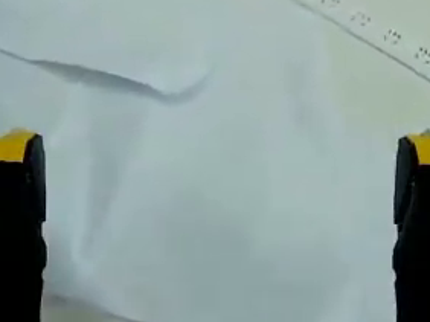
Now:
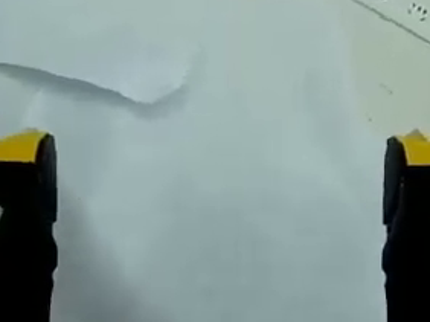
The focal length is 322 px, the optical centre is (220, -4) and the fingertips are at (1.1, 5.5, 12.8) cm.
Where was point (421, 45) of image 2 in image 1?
[394, 64]
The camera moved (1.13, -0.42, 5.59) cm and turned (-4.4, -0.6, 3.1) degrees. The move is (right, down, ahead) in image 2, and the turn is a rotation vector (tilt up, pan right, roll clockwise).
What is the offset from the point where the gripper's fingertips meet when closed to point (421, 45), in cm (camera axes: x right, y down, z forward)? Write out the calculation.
In image 1: (394, 64)
Lens distortion: too large to triangulate
Depth by eye ≈ 22.2 cm
Right of the camera ≈ 16.3 cm
Down from the camera ≈ 3.9 cm
Offset = (right, down, depth) - fingertips = (16.3, 3.9, 22.2) - (1.1, 5.5, 12.8) = (15.2, -1.6, 9.4) cm
Would the fingertips close on that exact spot? no
